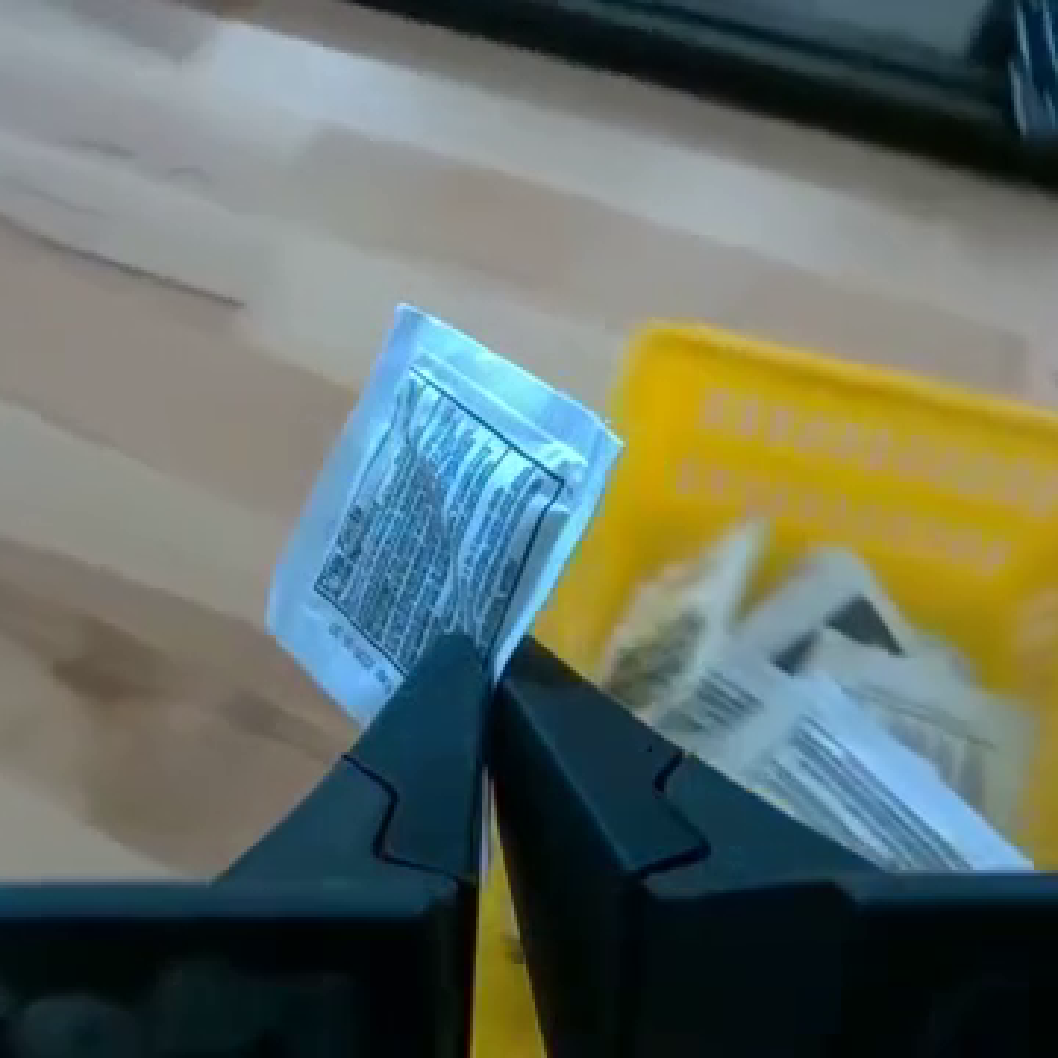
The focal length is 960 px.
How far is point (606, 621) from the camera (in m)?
0.227
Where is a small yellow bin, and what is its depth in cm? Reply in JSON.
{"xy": [1021, 512], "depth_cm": 20.5}
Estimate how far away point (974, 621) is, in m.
0.224
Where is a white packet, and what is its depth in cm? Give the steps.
Position in the image: (459, 486)
Edge pixels: (345, 710), (516, 369)
Apparent size = √((516 - 345)² + (710 - 369)²) = 381 px
Actual size ≈ 4.9 cm
Depth = focal length · actual size / apparent size = 960 · 4.9 / 381 = 12.3 cm
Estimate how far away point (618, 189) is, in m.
0.291
